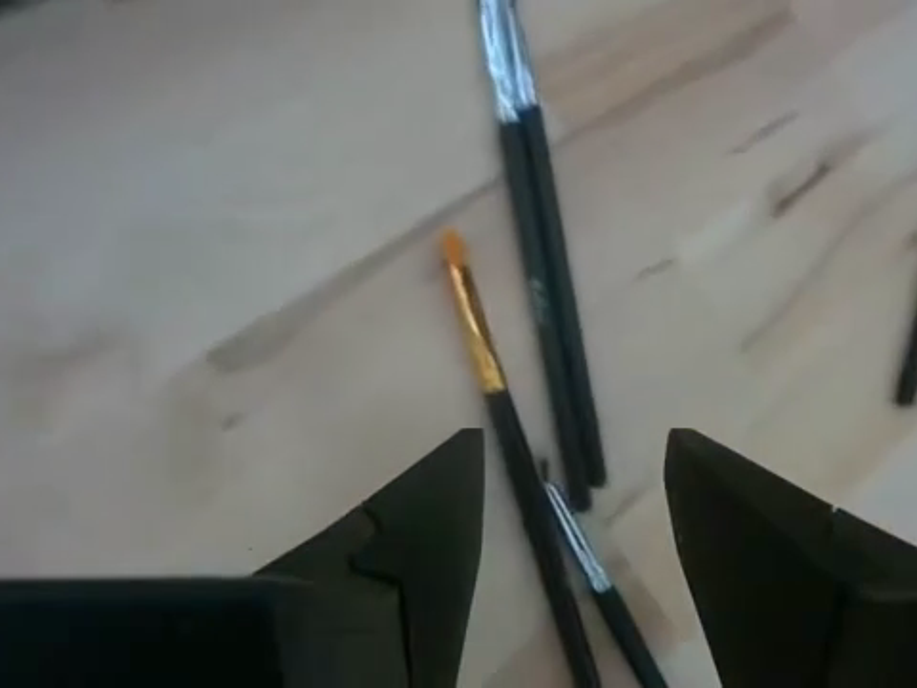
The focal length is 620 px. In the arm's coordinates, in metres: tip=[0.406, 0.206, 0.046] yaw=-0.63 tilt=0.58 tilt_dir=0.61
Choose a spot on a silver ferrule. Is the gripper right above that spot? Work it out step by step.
Silver ferrule: at (572, 532)
Where the gripper would land: (530, 462)
Offset right in the picture ≈ 0.011 m
Offset up in the picture ≈ -0.017 m
Picture right, in the arm's axes = (cos(yaw), sin(yaw)) = (cos(-0.63), sin(-0.63)) = (0.808, -0.589)
Picture up, in the arm's axes = (-sin(yaw), cos(yaw)) = (0.589, 0.808)
Move = offset right · picture right + offset up · picture up = 0.011 · (0.808, -0.589) + (-0.017) · (0.589, 0.808) = (-0.001, -0.020) m
Goal = tip + move = (0.406, 0.206) + (-0.001, -0.020) = (0.405, 0.186) m
Distance to move = √((-0.001)² + (-0.020)²) = 0.02002 m
Lined up (within 0.02 m)? 0.02002 ≥ 0.02, so no
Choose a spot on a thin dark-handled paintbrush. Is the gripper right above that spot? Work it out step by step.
Thin dark-handled paintbrush: at (509, 429)
Where the gripper would land: (530, 462)
Offset right in the picture ≈ -0.006 m
Offset up in the picture ≈ 0.009 m
Picture right, in the arm's axes = (cos(yaw), sin(yaw)) = (cos(-0.63), sin(-0.63)) = (0.808, -0.589)
Picture up, in the arm's axes = (-sin(yaw), cos(yaw)) = (0.589, 0.808)
Move = offset right · picture right + offset up · picture up = -0.006 · (0.808, -0.589) + 0.009 · (0.589, 0.808) = (0.000, 0.011) m
Goal = tip + move = (0.406, 0.206) + (0.000, 0.011) = (0.406, 0.217) m
Distance to move = √(0.000² + 0.011²) = 0.011 m
Lined up (within 0.02 m)? 0.011 < 0.02, so yes
